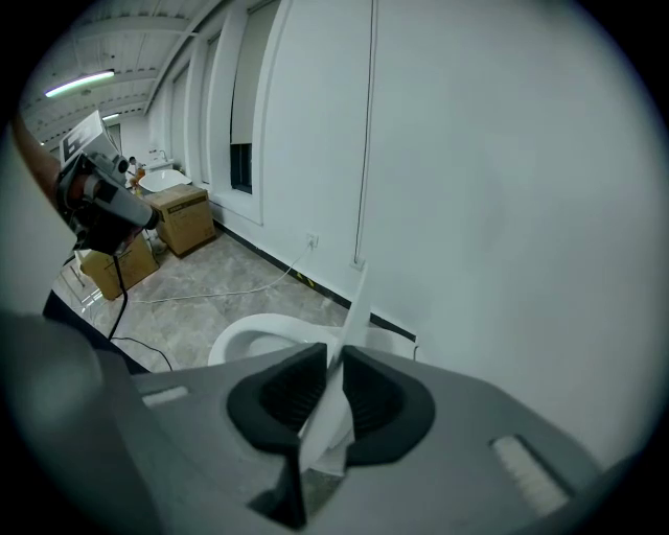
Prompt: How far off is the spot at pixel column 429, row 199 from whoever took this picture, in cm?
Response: 64.0

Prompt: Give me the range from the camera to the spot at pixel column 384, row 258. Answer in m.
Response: 0.896

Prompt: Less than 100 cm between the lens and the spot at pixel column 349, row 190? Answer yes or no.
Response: Yes.

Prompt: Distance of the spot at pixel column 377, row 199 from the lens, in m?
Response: 0.758

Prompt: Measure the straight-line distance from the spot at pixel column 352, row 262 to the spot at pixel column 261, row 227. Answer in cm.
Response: 88.8

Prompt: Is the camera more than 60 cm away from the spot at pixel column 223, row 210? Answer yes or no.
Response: Yes.

